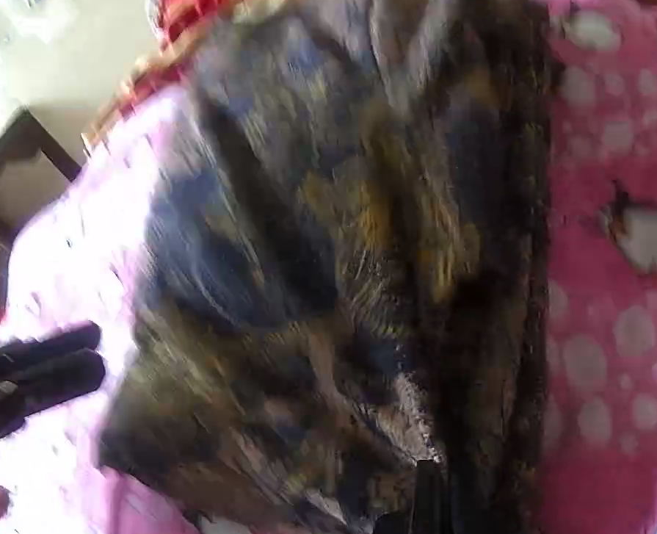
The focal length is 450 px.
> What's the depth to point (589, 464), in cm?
Point (589, 464) sits 12.0 centimetres from the camera.
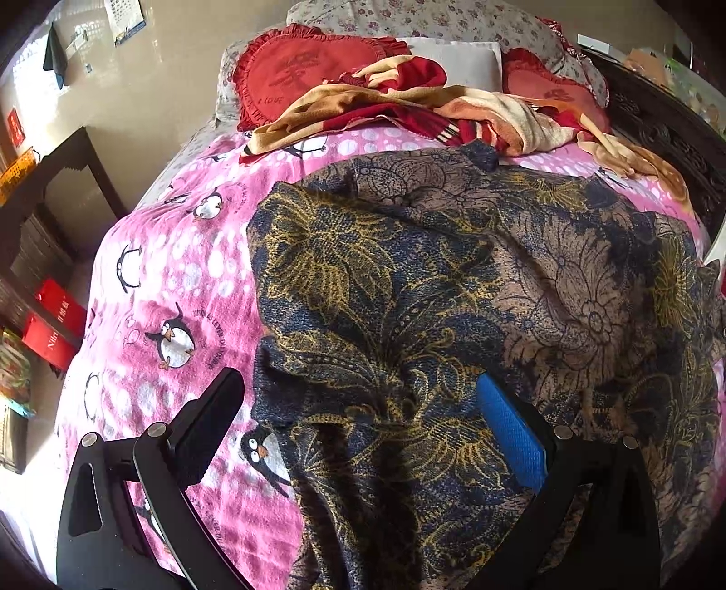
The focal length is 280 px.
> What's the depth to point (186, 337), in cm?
Point (186, 337) sits 18.0 centimetres from the camera.
